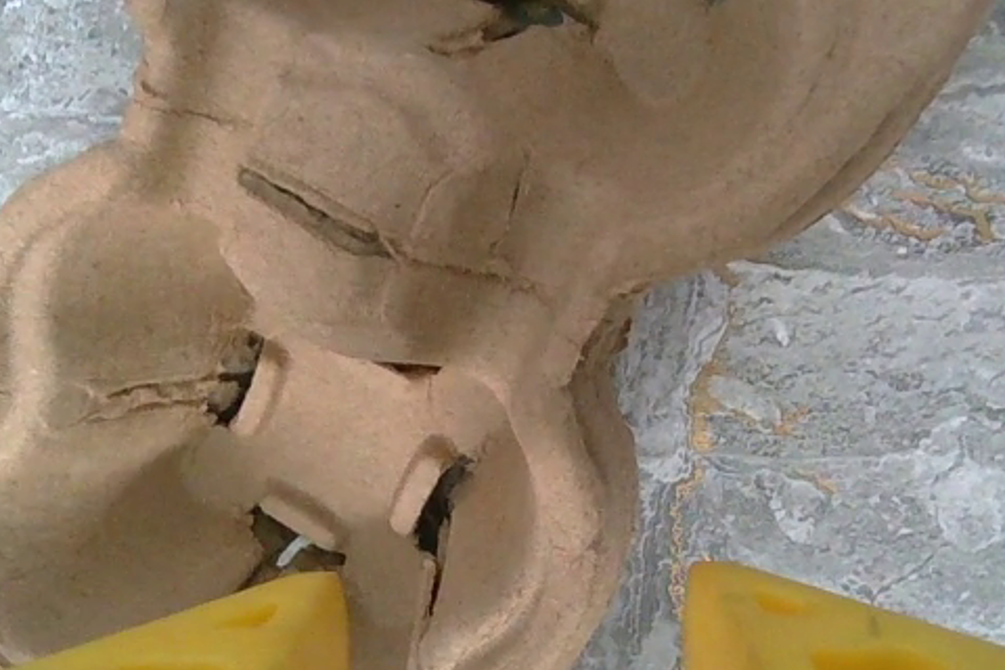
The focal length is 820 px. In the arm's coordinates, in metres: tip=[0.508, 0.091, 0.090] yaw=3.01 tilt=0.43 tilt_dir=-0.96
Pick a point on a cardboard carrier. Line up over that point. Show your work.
Cardboard carrier: pixel (463, 214)
Where the gripper would land: (542, 564)
Offset right in the image: about -0.010 m
Offset up in the image: about 0.044 m
Image right, in the arm's axes = (cos(yaw), sin(yaw)) = (cos(3.01), sin(3.01)) = (-0.991, 0.131)
Image up, in the arm's axes = (-sin(yaw), cos(yaw)) = (-0.131, -0.991)
Move = offset right * image right + offset up * image up = -0.010 * (-0.991, 0.131) + 0.044 * (-0.131, -0.991) = (0.004, -0.045) m
Target = tip + move = (0.508, 0.091) + (0.004, -0.045) = (0.512, 0.046) m
Length of the move = sqrt(0.004^2 + (-0.045)^2) = 0.045 m
Lined up before moving (within 0.02 m)? 0.045 >= 0.02, so no
